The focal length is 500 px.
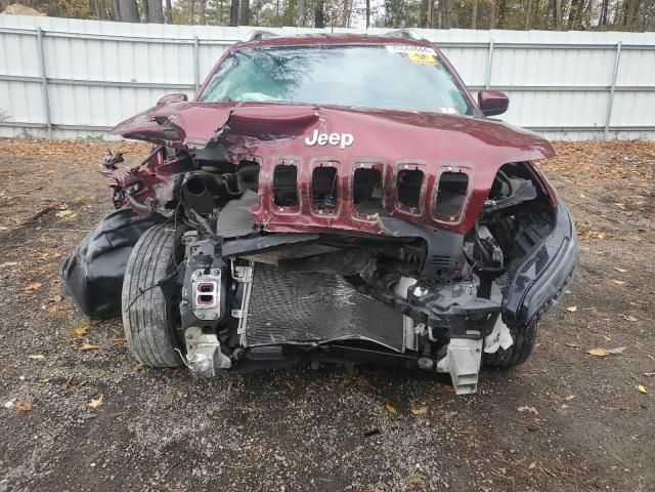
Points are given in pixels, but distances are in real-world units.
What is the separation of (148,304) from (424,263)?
139 cm

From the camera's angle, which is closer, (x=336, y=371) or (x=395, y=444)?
(x=395, y=444)

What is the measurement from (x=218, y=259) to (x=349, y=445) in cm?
105

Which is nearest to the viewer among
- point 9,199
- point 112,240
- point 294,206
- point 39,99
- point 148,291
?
point 294,206

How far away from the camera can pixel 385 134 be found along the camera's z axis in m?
2.15

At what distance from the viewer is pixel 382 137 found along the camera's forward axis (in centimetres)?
214

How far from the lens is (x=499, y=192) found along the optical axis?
8.80ft

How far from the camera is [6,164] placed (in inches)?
330

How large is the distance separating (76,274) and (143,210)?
69 cm

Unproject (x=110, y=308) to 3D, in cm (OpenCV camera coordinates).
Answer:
(-141, 40, 327)

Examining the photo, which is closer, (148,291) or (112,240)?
(148,291)

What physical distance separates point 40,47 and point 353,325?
35.4 ft

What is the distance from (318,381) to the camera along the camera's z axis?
2805 mm

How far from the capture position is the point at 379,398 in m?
2.68

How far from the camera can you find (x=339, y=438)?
7.80 ft

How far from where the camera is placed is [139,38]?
10.4 meters

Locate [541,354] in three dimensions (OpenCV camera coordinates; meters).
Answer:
(1.37, 0.69, 3.23)

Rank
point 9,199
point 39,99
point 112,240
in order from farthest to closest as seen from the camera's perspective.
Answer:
1. point 39,99
2. point 9,199
3. point 112,240

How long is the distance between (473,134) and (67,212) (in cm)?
527

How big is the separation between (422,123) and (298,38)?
204 centimetres

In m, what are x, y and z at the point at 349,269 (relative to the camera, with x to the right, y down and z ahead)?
(0.11, 0.11, 2.45)

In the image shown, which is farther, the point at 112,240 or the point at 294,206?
the point at 112,240

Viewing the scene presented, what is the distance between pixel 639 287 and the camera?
4.34m
